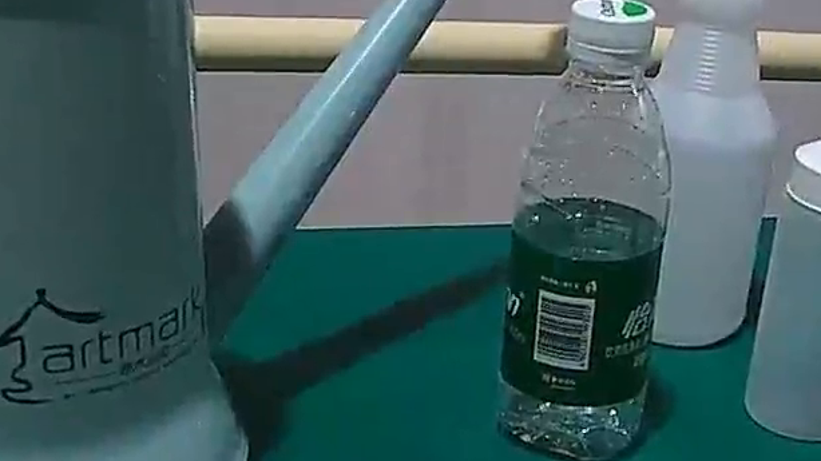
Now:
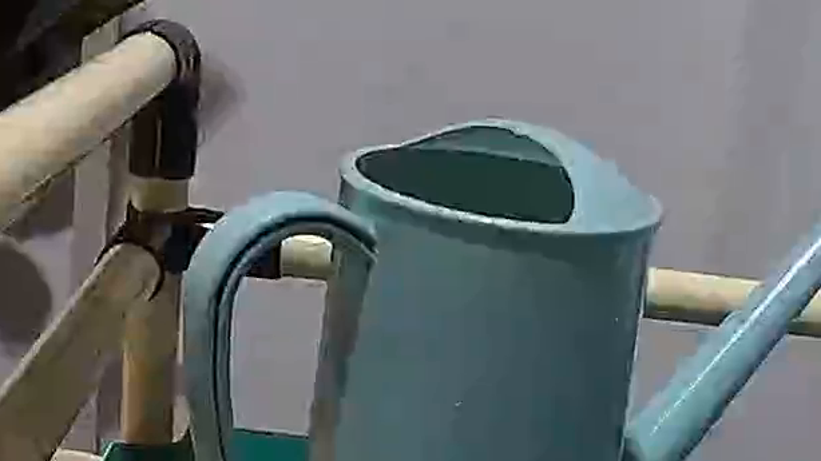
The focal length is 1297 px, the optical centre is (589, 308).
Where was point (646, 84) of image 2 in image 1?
out of view
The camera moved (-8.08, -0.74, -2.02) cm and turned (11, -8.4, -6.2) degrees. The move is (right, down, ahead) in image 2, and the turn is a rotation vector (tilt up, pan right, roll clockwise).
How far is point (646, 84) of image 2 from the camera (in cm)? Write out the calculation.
Match in image 1: out of view, so can't triangulate
Depth ~ 167.9 cm
